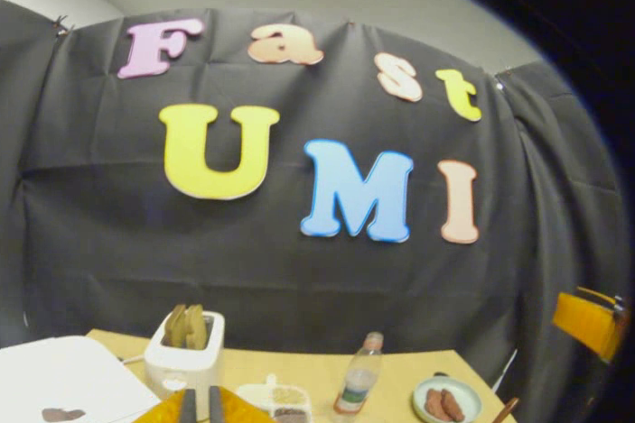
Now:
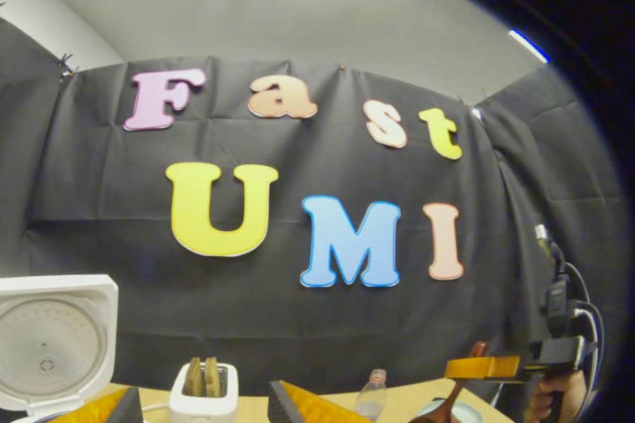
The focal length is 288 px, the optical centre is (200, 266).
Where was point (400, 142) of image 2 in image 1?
[415, 95]
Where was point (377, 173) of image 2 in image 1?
[388, 124]
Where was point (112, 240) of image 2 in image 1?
[106, 184]
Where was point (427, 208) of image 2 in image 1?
[443, 165]
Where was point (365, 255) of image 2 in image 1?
[372, 206]
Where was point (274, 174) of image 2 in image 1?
[274, 116]
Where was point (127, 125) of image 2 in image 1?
[121, 73]
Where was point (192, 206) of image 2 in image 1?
[187, 148]
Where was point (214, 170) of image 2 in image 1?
[210, 112]
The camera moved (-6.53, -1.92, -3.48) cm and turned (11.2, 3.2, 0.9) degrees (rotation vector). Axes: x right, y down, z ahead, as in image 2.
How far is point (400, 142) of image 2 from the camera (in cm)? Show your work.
In image 1: (415, 95)
Lens distortion: too large to triangulate
Depth by eye ≈ 76.5 cm
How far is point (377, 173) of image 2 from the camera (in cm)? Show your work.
In image 1: (388, 124)
Lens distortion: too large to triangulate
Depth by eye ≈ 80.1 cm
